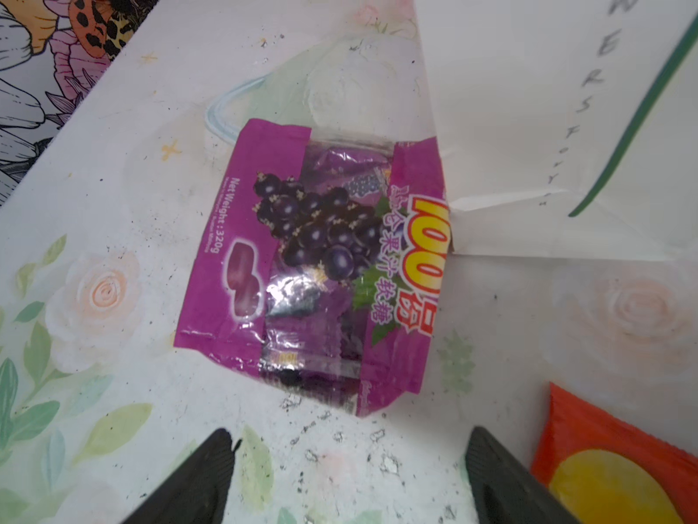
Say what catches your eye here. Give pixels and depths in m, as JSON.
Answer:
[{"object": "purple grape packet", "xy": [314, 253], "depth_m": 0.145}]

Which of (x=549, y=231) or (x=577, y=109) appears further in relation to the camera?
(x=549, y=231)

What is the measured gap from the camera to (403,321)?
0.454ft

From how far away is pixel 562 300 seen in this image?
18.0cm

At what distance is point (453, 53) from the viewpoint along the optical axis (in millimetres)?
85

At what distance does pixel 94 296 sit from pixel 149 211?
8.0 cm

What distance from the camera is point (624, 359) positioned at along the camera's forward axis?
6.47 inches

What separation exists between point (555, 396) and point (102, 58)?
56.6 cm

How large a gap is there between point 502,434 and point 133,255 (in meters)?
0.301

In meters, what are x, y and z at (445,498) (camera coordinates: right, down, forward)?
(0.053, 0.123, 0.157)

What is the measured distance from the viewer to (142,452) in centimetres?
19.4

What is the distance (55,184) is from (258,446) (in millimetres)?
321

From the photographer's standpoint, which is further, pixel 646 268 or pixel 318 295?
pixel 646 268

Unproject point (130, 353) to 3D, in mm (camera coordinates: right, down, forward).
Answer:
(-167, 65, 221)

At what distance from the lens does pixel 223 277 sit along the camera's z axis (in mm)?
152

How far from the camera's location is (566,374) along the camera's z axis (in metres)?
0.167

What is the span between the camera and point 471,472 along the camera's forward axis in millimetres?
85

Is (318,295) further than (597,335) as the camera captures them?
No
